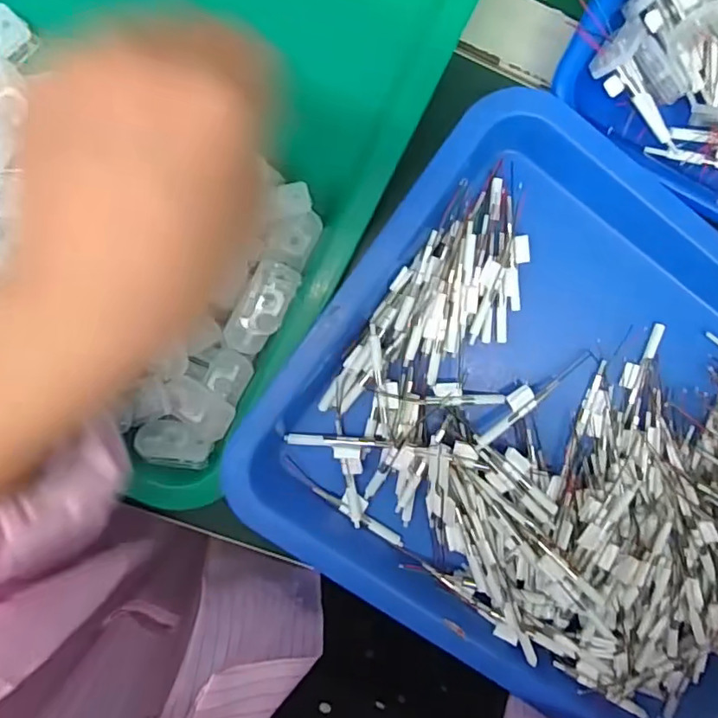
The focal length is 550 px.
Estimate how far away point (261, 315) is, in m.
0.274
